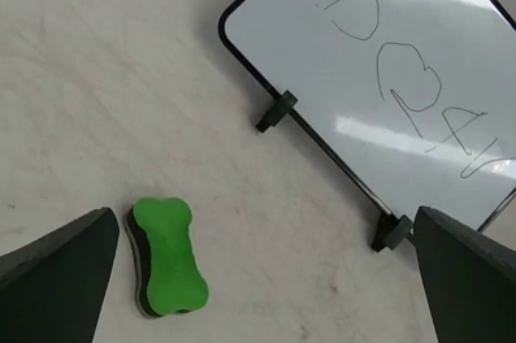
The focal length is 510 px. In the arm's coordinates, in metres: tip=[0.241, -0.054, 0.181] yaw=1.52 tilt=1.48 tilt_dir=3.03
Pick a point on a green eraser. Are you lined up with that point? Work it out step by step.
Green eraser: pixel (172, 287)
Where the gripper would land, going straight down: (80, 339)
Gap right in the image ≈ 0.041 m
Gap up in the image ≈ 0.031 m
Image right, in the arm's axes = (cos(yaw), sin(yaw)) = (cos(1.52), sin(1.52)) = (0.051, 0.999)
Image up, in the arm's axes = (-sin(yaw), cos(yaw)) = (-0.999, 0.051)
Move = gap right × image right + gap up × image up = 0.041 × (0.051, 0.999) + 0.031 × (-0.999, 0.051) = (-0.029, 0.043) m
Target = tip + move = (0.241, -0.054) + (-0.029, 0.043) = (0.212, -0.011) m
Distance to move = √((-0.029)² + 0.043²) = 0.052 m
Lined up (within 0.02 m)? 0.052 ≥ 0.02, so no
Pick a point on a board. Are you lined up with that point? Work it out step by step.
Board: pixel (420, 86)
Where the gripper would land, going straight down: (80, 339)
Gap right in the image ≈ 0.224 m
Gap up in the image ≈ 0.229 m
Image right, in the arm's axes = (cos(yaw), sin(yaw)) = (cos(1.52), sin(1.52)) = (0.051, 0.999)
Image up, in the arm's axes = (-sin(yaw), cos(yaw)) = (-0.999, 0.051)
Move = gap right × image right + gap up × image up = 0.224 × (0.051, 0.999) + 0.229 × (-0.999, 0.051) = (-0.217, 0.235) m
Target = tip + move = (0.241, -0.054) + (-0.217, 0.235) = (0.024, 0.181) m
Distance to move = √((-0.217)² + 0.235²) = 0.320 m
Lined up (within 0.02 m)? 0.320 ≥ 0.02, so no
